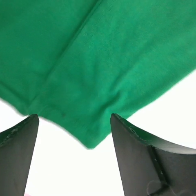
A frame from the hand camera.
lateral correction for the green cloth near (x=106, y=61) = Right: 3cm.
